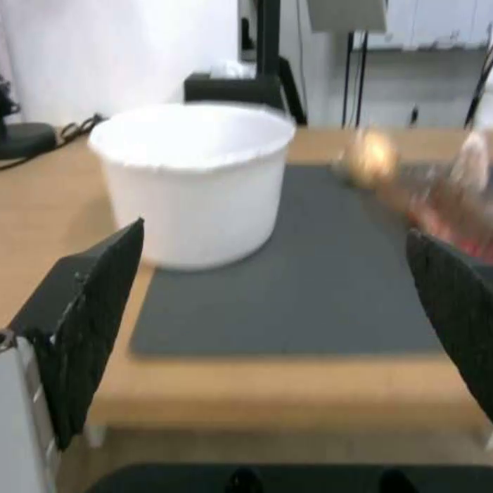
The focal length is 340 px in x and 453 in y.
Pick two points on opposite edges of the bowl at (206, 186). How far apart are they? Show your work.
True span: about 18.3 cm
Edges: (107, 186), (281, 186)
Span in pixels = 281 - 107 = 174 px
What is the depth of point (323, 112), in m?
3.106
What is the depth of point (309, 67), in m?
2.975
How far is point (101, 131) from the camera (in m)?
0.394
